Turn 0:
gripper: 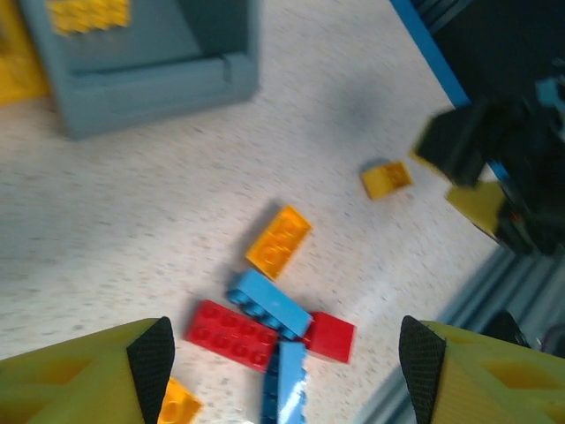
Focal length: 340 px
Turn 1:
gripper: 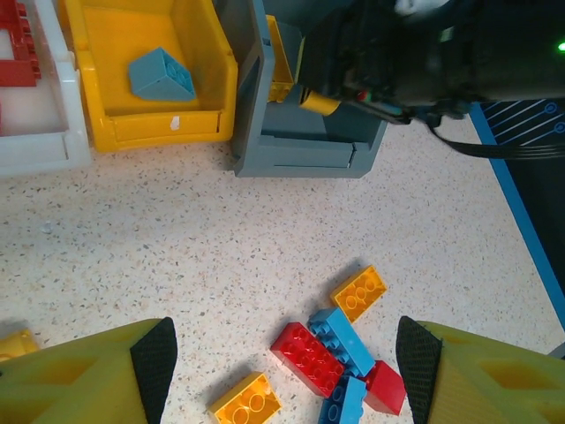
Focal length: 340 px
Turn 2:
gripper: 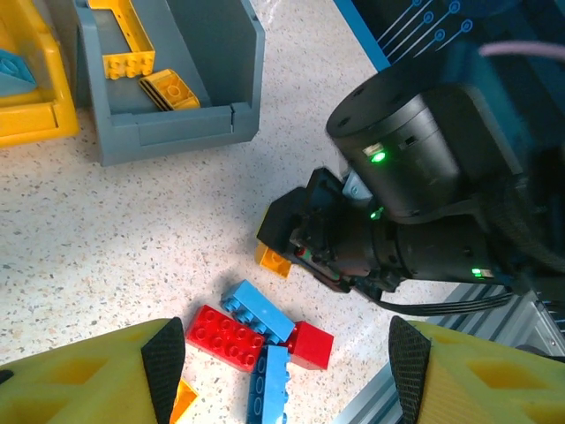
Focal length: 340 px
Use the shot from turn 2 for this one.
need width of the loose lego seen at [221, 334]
The breadth of the loose lego seen at [221, 334] is about 3.3 centimeters.

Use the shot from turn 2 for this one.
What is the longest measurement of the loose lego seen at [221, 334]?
The estimated length of the loose lego seen at [221, 334] is 6.6 centimeters.

